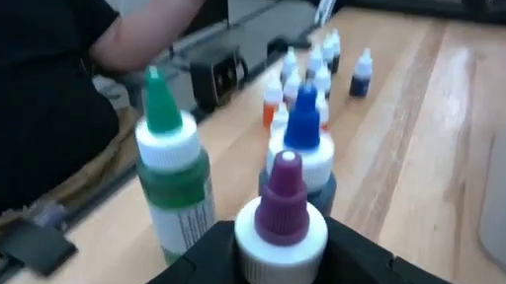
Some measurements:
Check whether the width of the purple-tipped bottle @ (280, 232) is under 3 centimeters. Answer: Yes.
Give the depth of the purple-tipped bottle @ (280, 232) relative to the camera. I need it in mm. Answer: Approximately 83 millimeters.
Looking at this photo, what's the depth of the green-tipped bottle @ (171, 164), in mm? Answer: Approximately 141 millimeters.
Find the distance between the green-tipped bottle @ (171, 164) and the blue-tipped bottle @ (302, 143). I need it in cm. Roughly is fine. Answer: Approximately 6 centimeters.
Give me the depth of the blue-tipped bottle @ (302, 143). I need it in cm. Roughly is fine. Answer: Approximately 13 centimeters.
